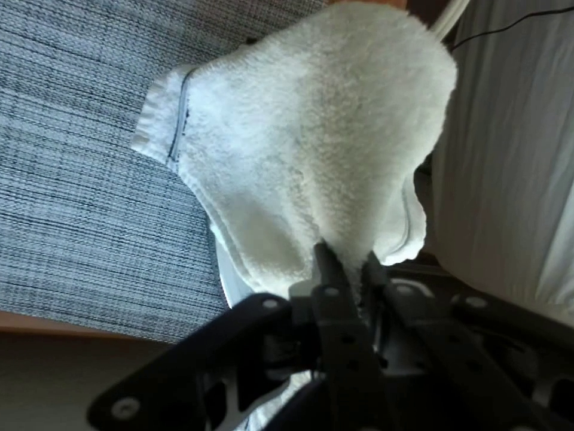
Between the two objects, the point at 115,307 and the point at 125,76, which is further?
the point at 115,307

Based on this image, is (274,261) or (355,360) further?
(274,261)

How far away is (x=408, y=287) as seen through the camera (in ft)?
0.432

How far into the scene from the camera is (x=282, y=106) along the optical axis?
0.609 feet

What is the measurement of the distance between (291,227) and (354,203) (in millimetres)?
32

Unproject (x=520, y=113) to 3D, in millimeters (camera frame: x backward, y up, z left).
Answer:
(-540, 122, -278)

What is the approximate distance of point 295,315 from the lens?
12.3 centimetres

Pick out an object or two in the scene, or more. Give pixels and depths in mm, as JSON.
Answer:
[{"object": "towel", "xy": [311, 137], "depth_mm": 177}]

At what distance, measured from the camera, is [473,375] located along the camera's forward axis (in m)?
0.088

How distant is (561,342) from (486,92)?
22.36 inches

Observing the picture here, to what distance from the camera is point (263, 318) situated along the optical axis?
11.2 cm

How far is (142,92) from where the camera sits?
0.312 m

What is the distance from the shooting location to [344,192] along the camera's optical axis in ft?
0.545

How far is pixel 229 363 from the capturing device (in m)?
0.099

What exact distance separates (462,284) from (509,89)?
0.272 m

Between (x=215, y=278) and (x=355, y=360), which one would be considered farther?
(x=215, y=278)

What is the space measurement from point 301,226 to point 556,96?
0.447 m

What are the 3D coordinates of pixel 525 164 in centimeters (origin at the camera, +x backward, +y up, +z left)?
(-52.8, 5.9, -27.8)
